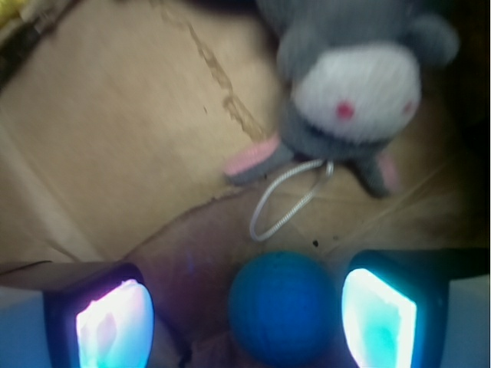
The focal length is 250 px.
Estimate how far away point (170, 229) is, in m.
0.109
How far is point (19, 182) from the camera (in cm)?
11.2
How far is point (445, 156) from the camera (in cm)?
9.6
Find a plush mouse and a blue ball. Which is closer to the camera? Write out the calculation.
Plush mouse: pixel (351, 55), depth: about 5.9 cm
Blue ball: pixel (281, 304), depth: about 8.1 cm
Comparison: 5.9 < 8.1
Closer: plush mouse
